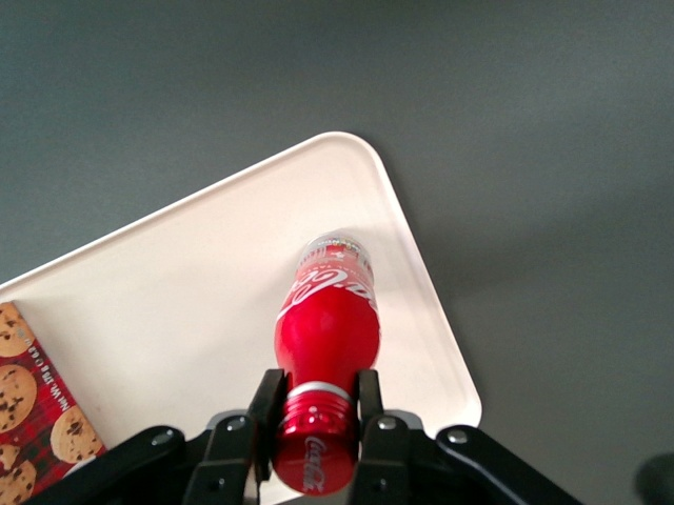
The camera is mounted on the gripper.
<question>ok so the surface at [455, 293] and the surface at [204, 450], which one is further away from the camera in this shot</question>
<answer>surface at [455, 293]</answer>
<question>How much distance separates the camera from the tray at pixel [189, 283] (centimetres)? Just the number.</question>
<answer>30.8</answer>
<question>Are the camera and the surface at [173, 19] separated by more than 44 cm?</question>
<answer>nope</answer>
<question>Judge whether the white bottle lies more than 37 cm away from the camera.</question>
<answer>no white bottle in view</answer>
